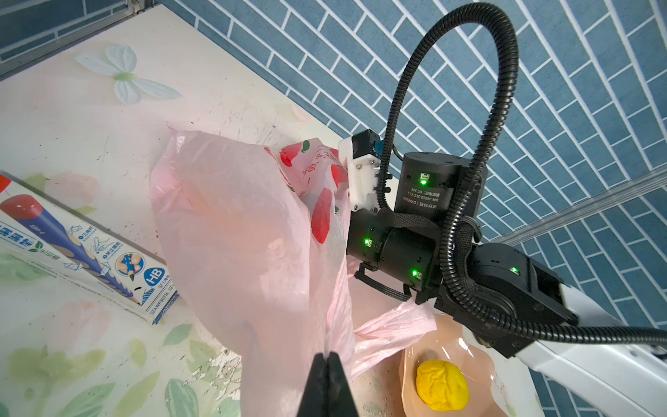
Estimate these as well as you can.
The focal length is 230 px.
Prompt: Give me the range from the camera to the printed cardboard pencil box located at (90, 253). Give it in millimetres. No need to be exact.
Response: 218 mm

Prompt: which one closer to camera, the point at (183, 39) or the point at (143, 209)?
Response: the point at (143, 209)

Prompt: Would you say the point at (72, 302) is behind the point at (131, 33), depth-wise, from the camera's view? Reply YES or NO.
Response: NO

Prompt: Is the distance from the camera to the point at (182, 125) smaller than the distance from the camera to the point at (313, 64)? Reply YES or NO.
Response: YES

Prompt: Measure the point at (72, 302) to the printed cardboard pencil box located at (90, 253), straight line. Give it in millimetres. No need to be exact.
Response: 41 mm

Prompt: So how far away from us is the point at (602, 16) in this picture? Give it in millimetres. No need to be exact.
Response: 405 mm

